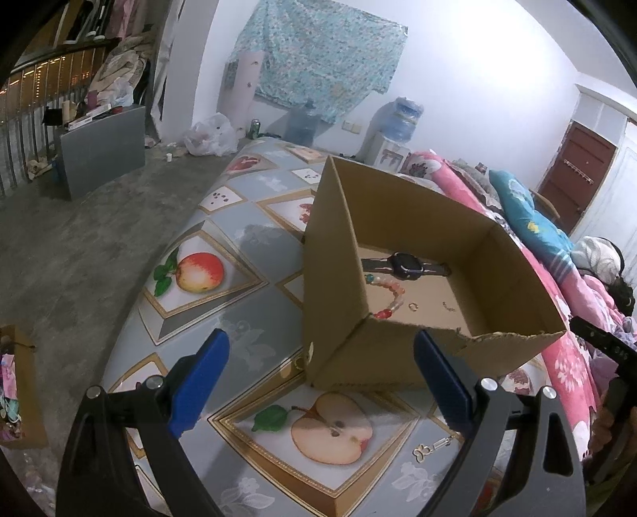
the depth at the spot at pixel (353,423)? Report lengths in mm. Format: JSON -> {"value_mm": 174}
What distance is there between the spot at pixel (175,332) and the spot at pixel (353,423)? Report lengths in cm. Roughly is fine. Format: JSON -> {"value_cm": 17}
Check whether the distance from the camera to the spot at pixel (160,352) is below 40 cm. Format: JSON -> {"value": true}
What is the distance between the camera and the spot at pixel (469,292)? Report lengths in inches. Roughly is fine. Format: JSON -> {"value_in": 14}
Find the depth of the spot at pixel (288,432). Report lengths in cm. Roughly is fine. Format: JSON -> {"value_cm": 16}
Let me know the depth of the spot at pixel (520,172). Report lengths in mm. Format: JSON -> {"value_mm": 1913}
